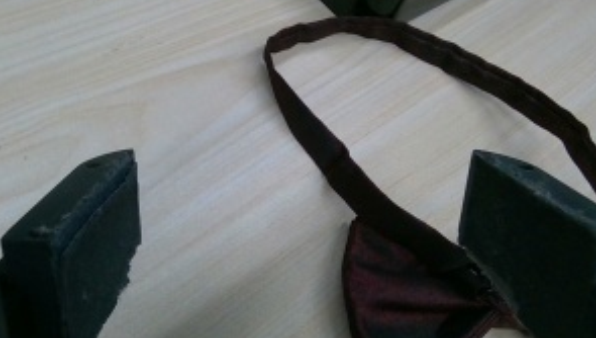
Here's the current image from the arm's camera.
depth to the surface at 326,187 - 18 cm.
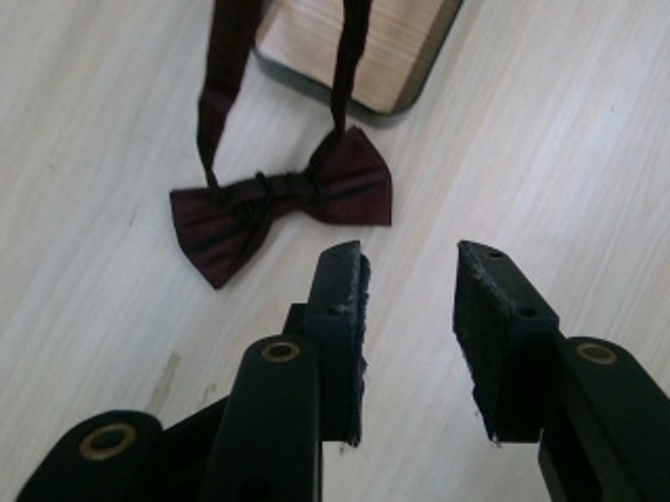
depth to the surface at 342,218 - 25 cm.
